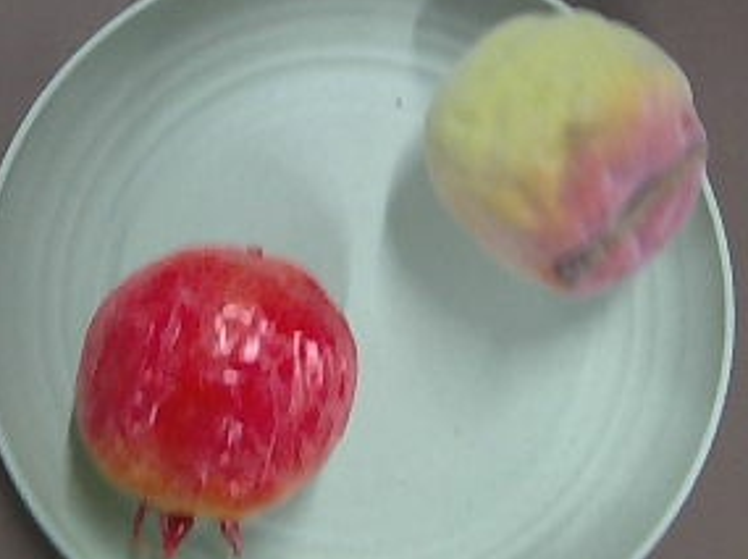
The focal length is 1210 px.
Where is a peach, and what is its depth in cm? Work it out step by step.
Position in the image: (562, 129)
Edges: (472, 47), (669, 243)
Apparent size = sqrt((669 - 472)^2 + (243 - 47)^2) = 278 px
Real size: about 8.1 cm
Depth = focal length * real size / apparent size = 1210 * 8.1 / 278 = 35.3 cm
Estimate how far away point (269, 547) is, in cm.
37.8
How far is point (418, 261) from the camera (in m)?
0.39
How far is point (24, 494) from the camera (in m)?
0.36
